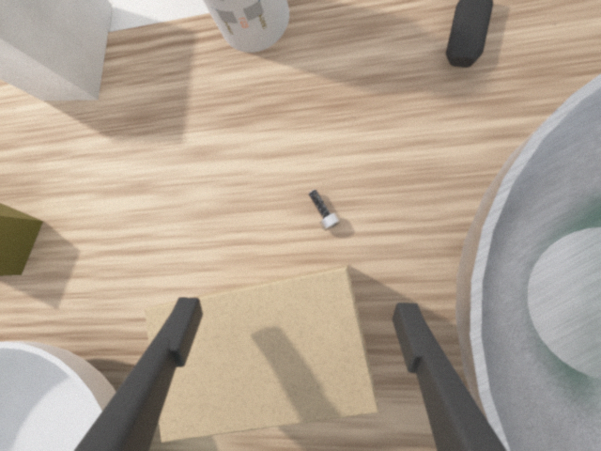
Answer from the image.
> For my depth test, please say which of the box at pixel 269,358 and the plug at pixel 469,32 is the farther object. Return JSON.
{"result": "plug"}
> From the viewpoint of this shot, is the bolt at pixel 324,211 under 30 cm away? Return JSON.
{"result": true}
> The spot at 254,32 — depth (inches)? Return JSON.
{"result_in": 7.1}
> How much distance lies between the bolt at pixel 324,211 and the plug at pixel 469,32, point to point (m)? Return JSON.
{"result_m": 0.126}
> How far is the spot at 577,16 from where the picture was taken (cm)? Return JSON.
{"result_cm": 16.8}
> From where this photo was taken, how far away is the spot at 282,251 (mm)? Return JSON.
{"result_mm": 180}
